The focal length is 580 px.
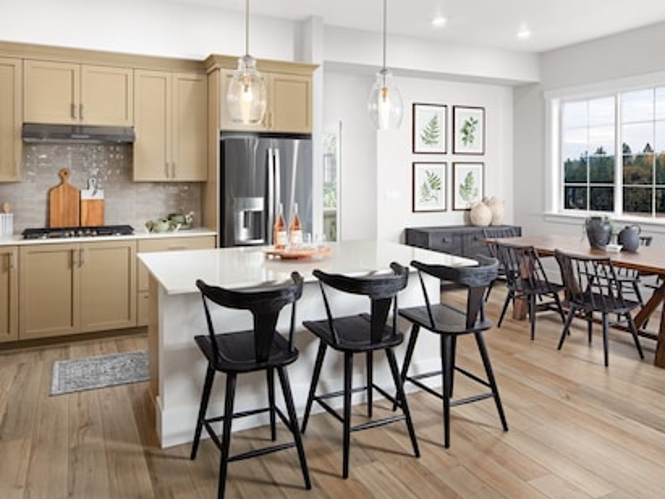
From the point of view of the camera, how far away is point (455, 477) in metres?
2.69

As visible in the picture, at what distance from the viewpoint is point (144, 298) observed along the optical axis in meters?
4.99

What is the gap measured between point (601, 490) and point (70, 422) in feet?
8.98

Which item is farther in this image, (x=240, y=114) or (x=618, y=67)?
(x=618, y=67)

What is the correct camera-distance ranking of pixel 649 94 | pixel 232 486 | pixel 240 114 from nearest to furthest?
pixel 232 486 < pixel 240 114 < pixel 649 94

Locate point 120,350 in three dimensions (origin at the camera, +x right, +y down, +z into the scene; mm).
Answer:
(-1641, 778, 4631)

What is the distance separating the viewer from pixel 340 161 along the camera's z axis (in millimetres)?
6927

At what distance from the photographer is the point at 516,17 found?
5.54 m

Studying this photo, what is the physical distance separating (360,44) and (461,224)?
280 cm

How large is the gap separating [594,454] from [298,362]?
1.59m

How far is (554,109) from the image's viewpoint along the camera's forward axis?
713 centimetres

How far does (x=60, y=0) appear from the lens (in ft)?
15.7

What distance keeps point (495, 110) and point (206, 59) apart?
4134mm

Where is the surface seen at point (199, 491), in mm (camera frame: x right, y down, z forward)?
(-571, 1042, 2606)

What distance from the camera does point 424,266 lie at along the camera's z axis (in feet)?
10.1

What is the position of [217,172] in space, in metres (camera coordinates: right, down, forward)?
(-1.00, -0.67, 5.07)

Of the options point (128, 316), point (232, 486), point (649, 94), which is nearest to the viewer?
point (232, 486)

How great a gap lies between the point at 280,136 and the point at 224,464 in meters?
3.56

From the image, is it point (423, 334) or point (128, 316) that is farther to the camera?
point (128, 316)

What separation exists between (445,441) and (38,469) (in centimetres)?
195

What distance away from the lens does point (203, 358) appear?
121 inches

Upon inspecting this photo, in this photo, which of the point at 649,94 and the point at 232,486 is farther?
the point at 649,94

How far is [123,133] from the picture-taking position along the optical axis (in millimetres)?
4881
